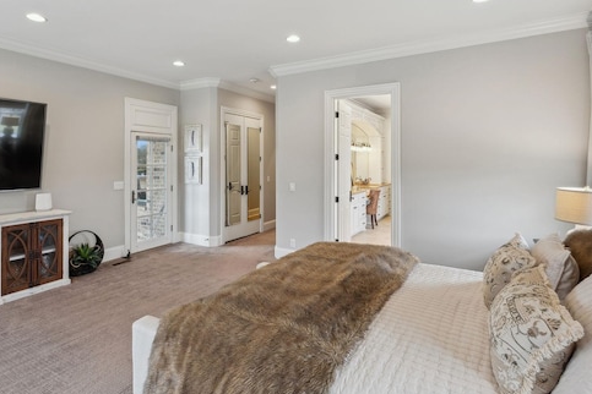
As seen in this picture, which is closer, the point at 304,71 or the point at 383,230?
the point at 304,71

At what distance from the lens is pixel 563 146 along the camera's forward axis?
138 inches

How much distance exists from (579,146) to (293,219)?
3166 mm

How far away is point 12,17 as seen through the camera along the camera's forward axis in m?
2.86

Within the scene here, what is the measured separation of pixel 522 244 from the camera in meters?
2.20

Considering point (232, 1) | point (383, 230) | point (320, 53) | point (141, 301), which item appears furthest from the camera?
point (383, 230)

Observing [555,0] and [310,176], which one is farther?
[310,176]

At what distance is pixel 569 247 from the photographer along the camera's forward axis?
86.8 inches

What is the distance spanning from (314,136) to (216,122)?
1.90 m

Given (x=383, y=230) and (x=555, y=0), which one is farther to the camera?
(x=383, y=230)

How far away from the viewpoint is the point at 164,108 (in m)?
5.46

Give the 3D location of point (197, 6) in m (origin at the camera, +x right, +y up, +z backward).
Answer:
(-0.86, 1.66, -2.78)

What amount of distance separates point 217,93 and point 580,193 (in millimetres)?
4736

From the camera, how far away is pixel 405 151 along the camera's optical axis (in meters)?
4.11

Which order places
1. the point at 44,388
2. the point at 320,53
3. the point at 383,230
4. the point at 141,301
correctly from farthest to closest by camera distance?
the point at 383,230 > the point at 320,53 > the point at 141,301 > the point at 44,388

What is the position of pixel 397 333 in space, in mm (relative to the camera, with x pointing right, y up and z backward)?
(462, -629, -1678)

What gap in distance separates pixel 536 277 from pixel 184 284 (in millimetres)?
3358

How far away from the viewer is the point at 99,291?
365 cm

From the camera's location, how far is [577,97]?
135 inches

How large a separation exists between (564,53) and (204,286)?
4.38m

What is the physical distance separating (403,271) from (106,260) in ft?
13.6

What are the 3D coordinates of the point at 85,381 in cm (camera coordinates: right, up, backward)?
(-139, -120, -220)

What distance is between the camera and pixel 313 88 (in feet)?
15.0
